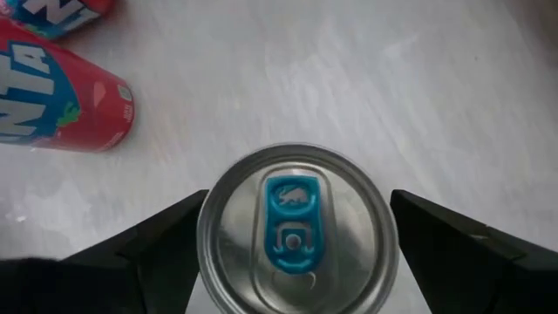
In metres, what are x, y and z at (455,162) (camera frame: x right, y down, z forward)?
(0.124, 0.004, 0.198)

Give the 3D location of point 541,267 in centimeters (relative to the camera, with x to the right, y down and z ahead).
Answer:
(5.3, 2.2, 5.7)

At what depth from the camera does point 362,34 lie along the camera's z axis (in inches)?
8.36

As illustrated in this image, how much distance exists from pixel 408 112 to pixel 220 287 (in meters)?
0.182

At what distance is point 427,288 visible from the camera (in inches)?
3.47

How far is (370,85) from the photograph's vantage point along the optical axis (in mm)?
209

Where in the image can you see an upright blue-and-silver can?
(296, 231)

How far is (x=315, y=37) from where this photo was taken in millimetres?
217

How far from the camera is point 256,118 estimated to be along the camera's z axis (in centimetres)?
21.9

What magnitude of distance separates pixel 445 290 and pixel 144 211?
0.703 feet

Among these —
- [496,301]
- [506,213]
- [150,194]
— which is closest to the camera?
[496,301]

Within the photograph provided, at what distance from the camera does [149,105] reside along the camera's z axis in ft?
0.762

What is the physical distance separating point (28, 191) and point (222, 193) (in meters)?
0.256

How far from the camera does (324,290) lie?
7.5cm

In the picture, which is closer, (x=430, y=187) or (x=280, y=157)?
(x=280, y=157)

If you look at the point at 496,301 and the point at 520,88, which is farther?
the point at 520,88

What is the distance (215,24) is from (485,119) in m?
0.214

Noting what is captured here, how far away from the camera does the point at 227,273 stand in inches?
3.06
